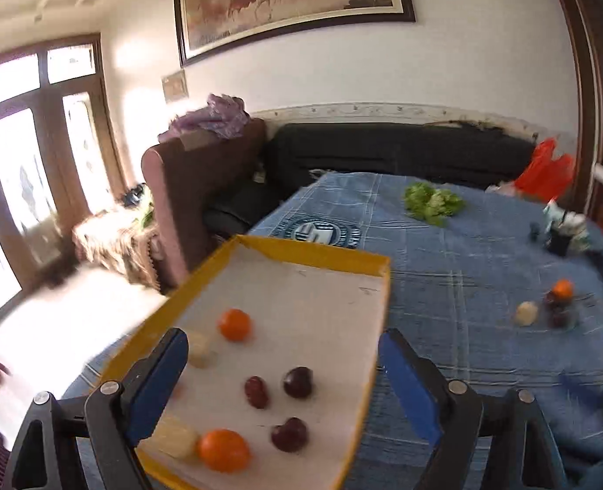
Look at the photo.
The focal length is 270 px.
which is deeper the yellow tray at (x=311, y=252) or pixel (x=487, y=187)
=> pixel (x=487, y=187)
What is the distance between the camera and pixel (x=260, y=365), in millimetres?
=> approx. 244 mm
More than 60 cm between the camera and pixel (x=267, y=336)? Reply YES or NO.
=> NO
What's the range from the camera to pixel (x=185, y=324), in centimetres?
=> approx. 28.9 cm
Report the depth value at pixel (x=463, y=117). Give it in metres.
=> approx. 1.341 m
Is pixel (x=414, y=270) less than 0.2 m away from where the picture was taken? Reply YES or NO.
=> NO
